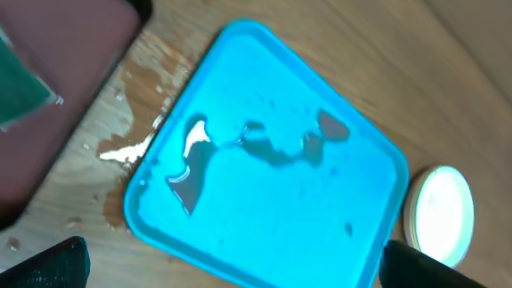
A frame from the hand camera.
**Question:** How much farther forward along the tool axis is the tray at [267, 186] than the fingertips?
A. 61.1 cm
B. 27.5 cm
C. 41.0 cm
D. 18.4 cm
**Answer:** B. 27.5 cm

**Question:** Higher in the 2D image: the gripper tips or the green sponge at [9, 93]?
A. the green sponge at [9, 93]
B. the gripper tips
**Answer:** A. the green sponge at [9, 93]

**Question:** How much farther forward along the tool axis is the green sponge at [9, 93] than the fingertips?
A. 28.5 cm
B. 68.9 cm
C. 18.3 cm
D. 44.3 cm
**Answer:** C. 18.3 cm

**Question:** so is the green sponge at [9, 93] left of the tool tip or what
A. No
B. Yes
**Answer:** B. Yes

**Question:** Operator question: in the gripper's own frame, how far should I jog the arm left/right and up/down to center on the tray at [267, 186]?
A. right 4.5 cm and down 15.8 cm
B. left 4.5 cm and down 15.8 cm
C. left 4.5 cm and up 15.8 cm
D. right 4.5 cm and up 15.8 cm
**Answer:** A. right 4.5 cm and down 15.8 cm

